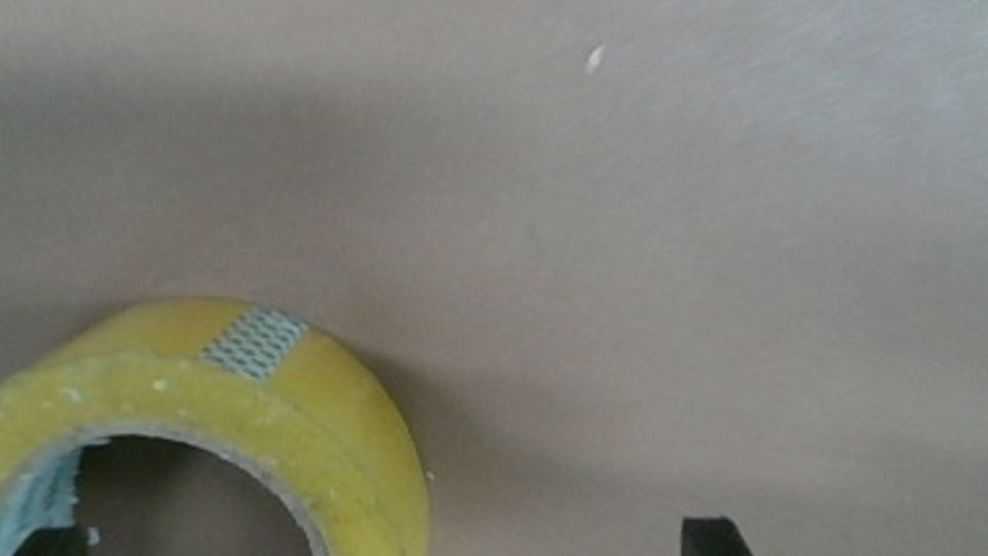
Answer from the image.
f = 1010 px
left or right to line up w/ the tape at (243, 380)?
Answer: From what I can see, left.
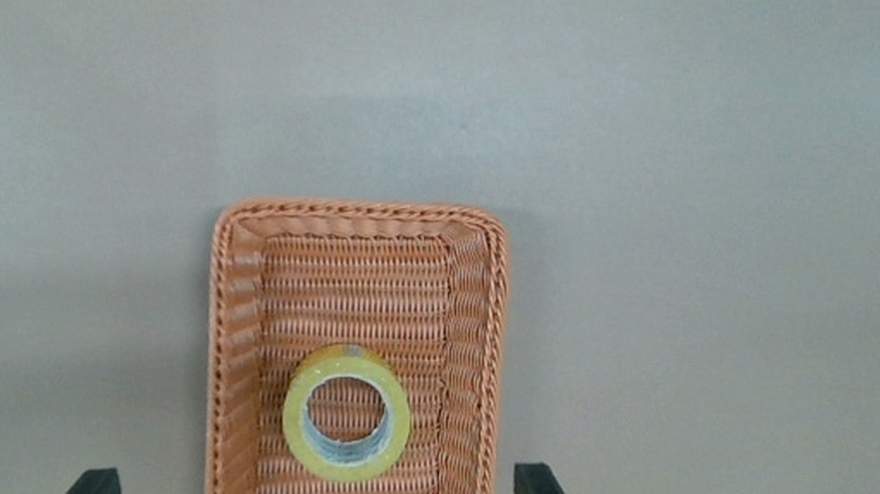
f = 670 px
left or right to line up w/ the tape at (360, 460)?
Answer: From what I can see, right.
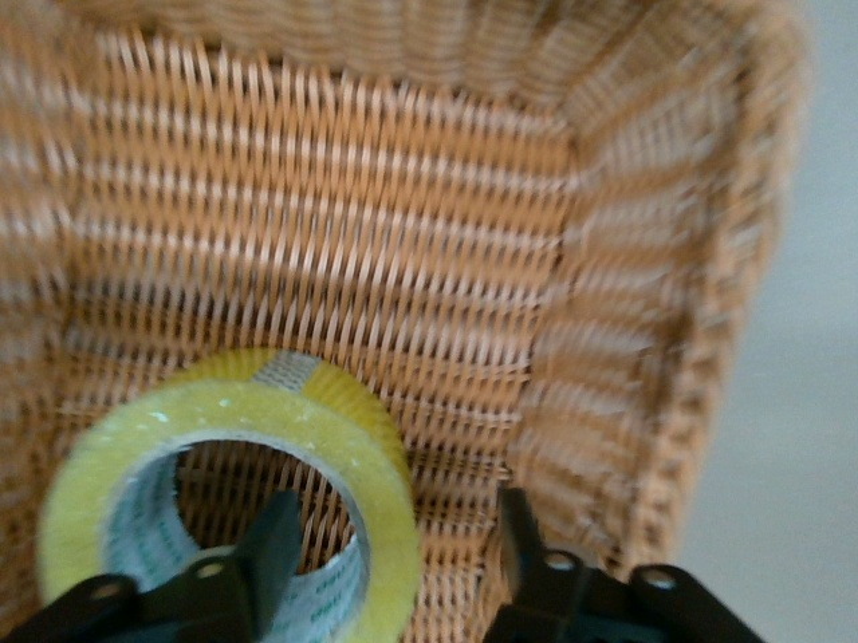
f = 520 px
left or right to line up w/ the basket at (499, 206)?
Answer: From what I can see, right.
